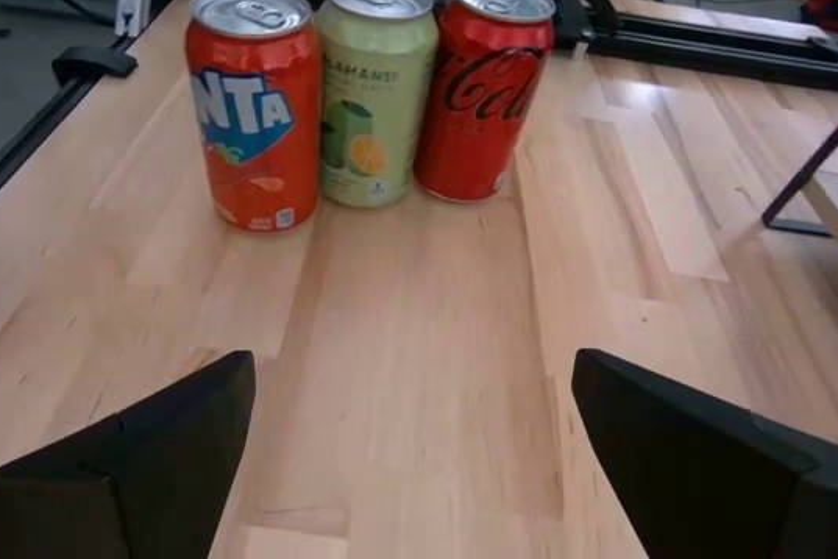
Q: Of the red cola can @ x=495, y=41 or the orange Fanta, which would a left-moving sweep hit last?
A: the orange Fanta
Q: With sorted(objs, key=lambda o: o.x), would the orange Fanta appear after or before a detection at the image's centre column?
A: before
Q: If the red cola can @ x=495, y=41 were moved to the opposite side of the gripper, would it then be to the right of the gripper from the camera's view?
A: no
